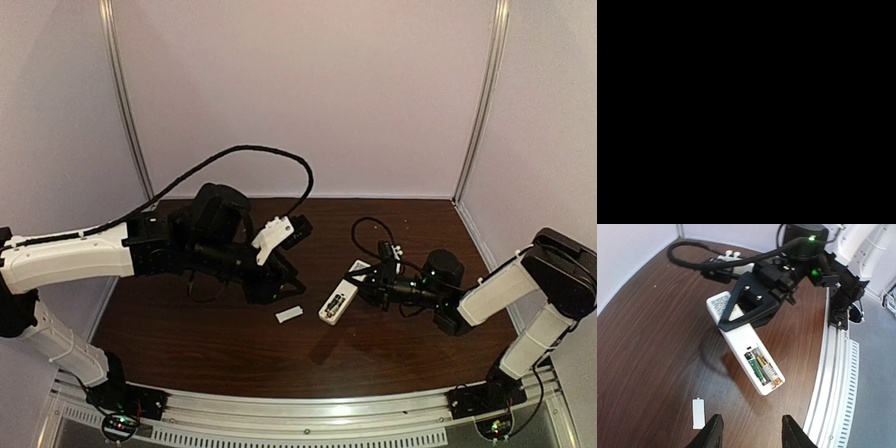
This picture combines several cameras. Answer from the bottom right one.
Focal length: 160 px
Aligning the TCP with the remote control at [737, 336] requires a shift to the left.
The z-distance from the camera to the remote control at [737, 336] is 19.6 cm.
In the comparison of the batteries at [761, 368] and the aluminium rail at [840, 364], the gripper's nearest is the batteries.
